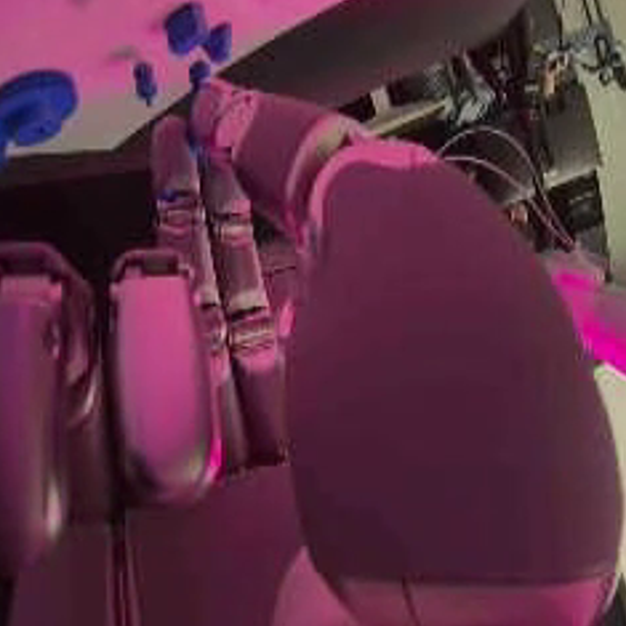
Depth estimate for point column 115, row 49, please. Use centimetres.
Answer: 17.2
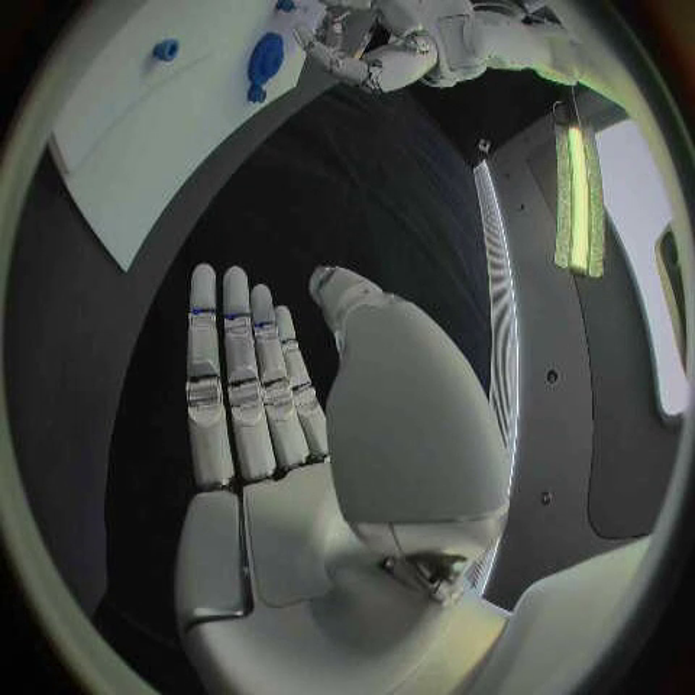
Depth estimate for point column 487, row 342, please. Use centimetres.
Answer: 133.8
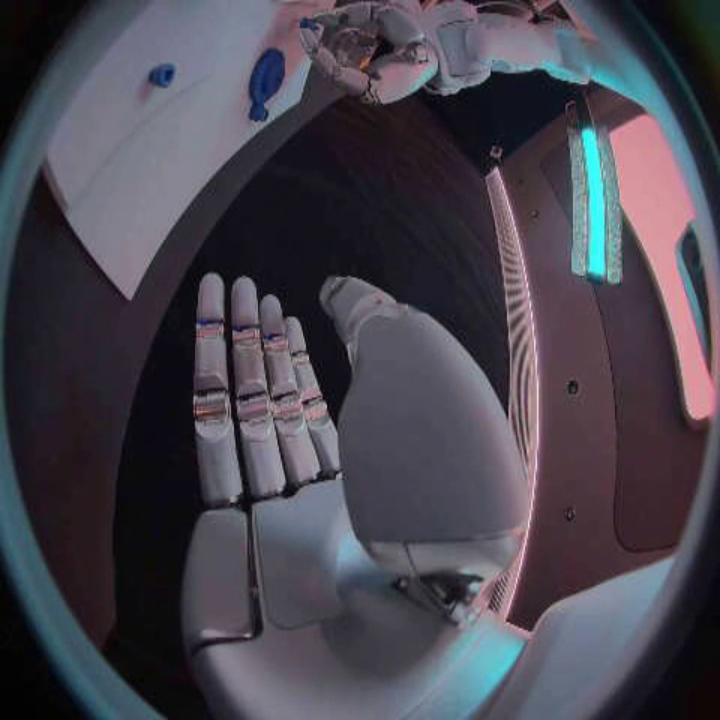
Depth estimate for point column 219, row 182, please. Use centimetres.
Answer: 18.8
